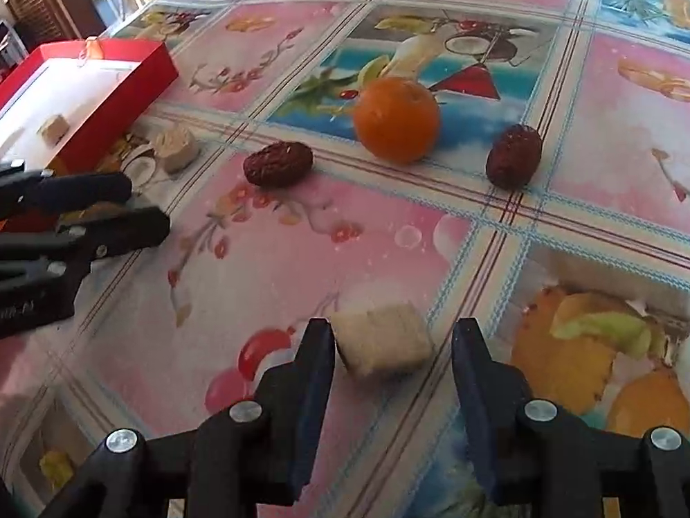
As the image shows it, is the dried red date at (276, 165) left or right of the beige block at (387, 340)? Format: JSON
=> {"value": "left"}
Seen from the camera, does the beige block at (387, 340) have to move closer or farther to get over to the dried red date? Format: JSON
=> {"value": "farther"}
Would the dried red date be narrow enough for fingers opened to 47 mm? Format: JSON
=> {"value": true}
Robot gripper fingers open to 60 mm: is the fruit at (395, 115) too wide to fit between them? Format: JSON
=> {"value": false}
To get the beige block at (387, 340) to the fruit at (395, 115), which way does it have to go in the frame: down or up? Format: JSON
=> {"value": "up"}
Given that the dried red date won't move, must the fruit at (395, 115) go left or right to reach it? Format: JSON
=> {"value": "left"}
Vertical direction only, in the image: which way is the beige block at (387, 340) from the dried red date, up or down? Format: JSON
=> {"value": "down"}
